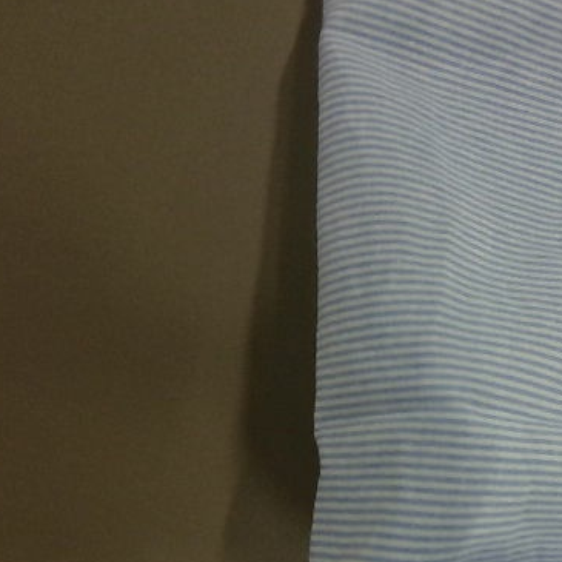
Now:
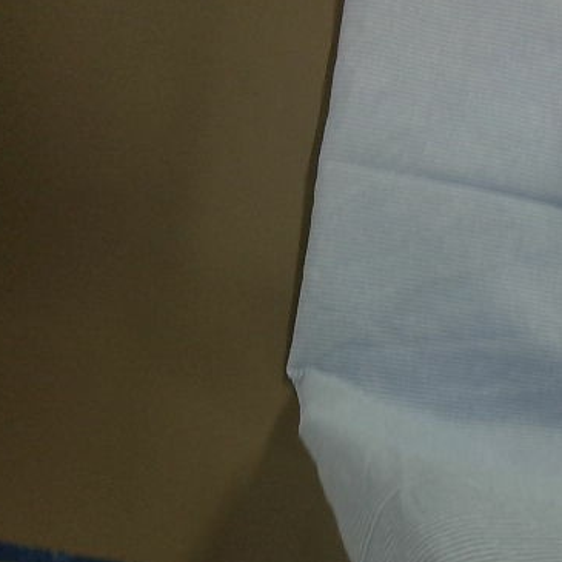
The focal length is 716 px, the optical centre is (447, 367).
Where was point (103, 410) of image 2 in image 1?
out of view
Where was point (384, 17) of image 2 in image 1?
out of view
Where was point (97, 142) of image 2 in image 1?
out of view
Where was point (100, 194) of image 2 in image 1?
out of view
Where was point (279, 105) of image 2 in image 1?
out of view
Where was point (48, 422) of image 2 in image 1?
out of view
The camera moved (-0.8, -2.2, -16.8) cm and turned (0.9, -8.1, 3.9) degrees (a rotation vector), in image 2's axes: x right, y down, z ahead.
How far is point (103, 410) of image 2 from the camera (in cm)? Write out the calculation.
In image 1: out of view, so can't triangulate
Estimated depth ≈ 34.5 cm
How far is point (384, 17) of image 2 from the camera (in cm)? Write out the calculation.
In image 1: out of view, so can't triangulate
Estimated depth ≈ 37.0 cm
